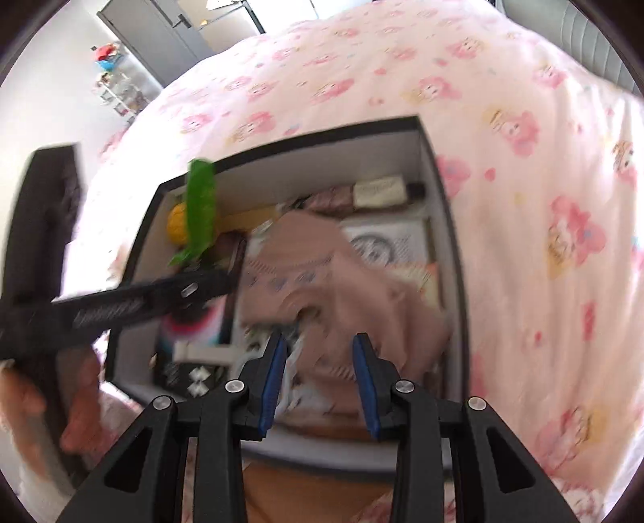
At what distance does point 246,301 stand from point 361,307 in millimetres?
105

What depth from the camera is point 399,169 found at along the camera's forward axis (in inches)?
8.32

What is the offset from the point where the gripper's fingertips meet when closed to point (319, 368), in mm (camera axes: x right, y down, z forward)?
(-1, 24, 24)

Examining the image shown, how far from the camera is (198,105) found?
47.7cm

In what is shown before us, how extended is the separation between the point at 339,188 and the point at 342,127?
0.068 metres

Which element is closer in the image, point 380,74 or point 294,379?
point 294,379

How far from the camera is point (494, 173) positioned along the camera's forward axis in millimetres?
202

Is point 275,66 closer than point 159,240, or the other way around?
point 159,240

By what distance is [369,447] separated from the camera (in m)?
0.131

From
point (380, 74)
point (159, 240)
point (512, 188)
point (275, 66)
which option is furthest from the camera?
point (275, 66)

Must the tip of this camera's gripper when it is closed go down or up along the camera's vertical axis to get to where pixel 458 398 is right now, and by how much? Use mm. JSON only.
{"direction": "down", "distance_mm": 23}

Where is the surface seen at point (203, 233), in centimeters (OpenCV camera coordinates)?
(-10.7, -3.9, 21.0)

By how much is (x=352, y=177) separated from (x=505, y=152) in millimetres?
192

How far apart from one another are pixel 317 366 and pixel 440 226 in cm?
12.4

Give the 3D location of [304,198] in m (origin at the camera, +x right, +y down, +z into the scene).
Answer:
(-0.015, -0.080, 0.250)

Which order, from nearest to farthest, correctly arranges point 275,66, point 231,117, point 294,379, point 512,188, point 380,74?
point 294,379
point 512,188
point 380,74
point 231,117
point 275,66

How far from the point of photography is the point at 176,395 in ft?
0.661

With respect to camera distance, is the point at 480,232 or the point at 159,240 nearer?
the point at 480,232

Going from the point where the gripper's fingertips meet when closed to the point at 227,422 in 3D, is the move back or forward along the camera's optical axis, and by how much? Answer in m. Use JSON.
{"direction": "back", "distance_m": 0.069}

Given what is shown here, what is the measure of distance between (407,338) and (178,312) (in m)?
0.231

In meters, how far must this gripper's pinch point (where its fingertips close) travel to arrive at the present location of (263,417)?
0.064

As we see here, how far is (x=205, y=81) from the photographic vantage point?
1.979ft

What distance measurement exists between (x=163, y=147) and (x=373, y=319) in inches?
23.55

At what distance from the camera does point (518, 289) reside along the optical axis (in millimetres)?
162

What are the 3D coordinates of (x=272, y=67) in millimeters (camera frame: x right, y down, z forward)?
(-125, -557, 485)

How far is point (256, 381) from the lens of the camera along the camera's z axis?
8.2cm

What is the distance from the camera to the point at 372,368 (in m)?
0.089
